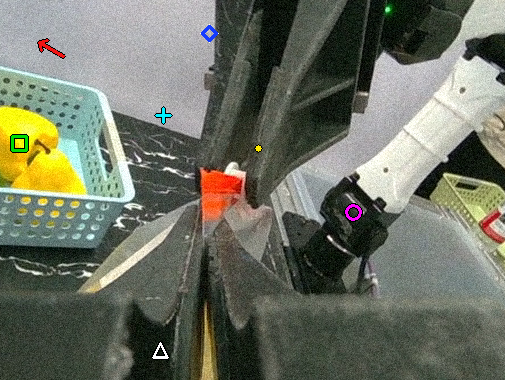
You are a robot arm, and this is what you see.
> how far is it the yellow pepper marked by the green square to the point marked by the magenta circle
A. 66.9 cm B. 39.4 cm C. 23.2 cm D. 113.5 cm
B
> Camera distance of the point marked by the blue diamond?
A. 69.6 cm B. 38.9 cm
A
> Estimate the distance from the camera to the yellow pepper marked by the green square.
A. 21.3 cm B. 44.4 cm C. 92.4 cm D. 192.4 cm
B
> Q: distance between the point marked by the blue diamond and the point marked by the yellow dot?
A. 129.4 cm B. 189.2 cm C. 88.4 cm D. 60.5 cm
D
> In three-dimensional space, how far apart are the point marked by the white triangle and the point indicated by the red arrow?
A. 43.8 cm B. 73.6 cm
B
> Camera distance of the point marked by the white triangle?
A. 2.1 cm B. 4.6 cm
B
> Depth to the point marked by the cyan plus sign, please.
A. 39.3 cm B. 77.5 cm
B
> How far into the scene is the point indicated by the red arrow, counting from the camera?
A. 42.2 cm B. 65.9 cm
B
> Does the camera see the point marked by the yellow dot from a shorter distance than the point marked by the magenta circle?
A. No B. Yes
B
